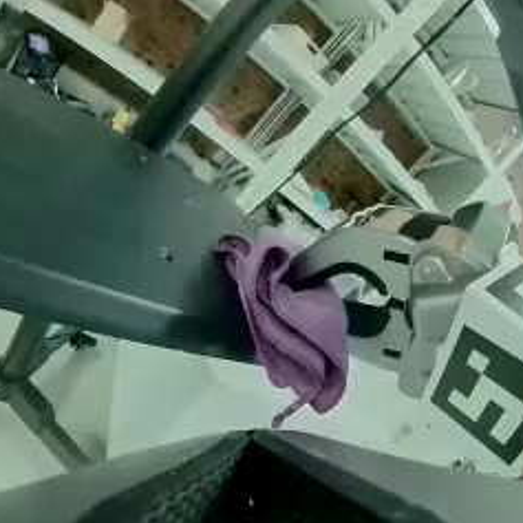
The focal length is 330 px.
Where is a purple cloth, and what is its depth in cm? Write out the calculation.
Location: (296, 329)
Endpoints: (252, 331), (340, 303)
Size in the image = sqrt((340 - 252)**2 + (331 - 303)**2) = 92 px
Real size ~ 6.2 cm
Depth = focal length * real size / size in the image = 330 * 6.2 / 92 = 22.2 cm
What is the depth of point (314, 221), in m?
1.692
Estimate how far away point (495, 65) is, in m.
1.360
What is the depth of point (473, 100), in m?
1.861
